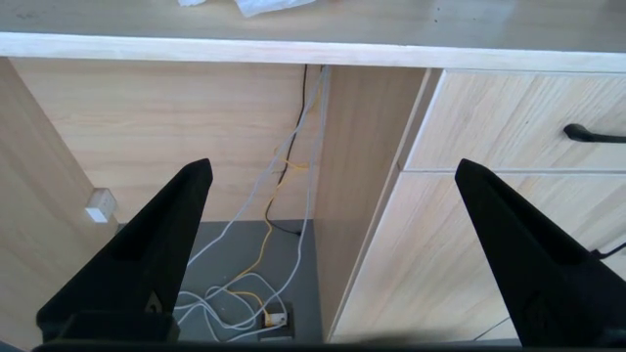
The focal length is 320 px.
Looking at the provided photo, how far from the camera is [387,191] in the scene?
40.6cm

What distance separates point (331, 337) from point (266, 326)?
0.851 ft

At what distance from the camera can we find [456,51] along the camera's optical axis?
0.27m

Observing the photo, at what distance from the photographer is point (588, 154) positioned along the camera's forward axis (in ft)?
1.32

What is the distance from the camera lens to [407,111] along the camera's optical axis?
33.9 centimetres

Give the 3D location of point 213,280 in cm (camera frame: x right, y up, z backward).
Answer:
(-33.2, -31.0, -106.6)

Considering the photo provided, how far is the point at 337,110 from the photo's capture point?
704mm

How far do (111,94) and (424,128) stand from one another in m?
0.79

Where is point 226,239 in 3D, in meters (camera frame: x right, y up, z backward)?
(-0.312, -0.187, -1.147)

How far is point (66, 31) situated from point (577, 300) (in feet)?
1.10

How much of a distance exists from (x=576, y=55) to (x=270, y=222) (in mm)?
1022

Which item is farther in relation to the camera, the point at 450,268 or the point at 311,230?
the point at 311,230

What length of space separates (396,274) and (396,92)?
0.33 meters

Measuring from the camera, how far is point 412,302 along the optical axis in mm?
661

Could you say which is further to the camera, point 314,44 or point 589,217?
point 589,217

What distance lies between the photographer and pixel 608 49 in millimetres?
283

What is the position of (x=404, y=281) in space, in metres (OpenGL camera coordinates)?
(0.164, -0.170, -0.581)

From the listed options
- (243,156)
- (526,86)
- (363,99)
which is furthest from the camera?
(243,156)

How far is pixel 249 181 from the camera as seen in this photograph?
1.05m

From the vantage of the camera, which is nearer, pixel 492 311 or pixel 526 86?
pixel 526 86

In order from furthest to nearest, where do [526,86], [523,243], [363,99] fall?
[363,99], [526,86], [523,243]

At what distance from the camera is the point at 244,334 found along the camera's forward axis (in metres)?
0.99

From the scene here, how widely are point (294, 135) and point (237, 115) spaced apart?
6.52 inches
